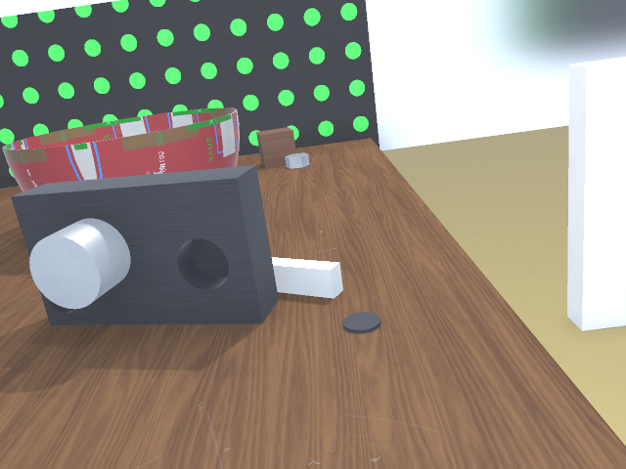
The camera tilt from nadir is 72°.
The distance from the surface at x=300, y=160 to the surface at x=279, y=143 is 4 centimetres.
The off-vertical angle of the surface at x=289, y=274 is 0°.
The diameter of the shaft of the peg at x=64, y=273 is 4 centimetres.
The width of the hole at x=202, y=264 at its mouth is 3 centimetres.
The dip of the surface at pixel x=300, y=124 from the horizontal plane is 90°.
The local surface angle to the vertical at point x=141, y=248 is 0°.
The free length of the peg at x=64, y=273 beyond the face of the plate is 3 centimetres.
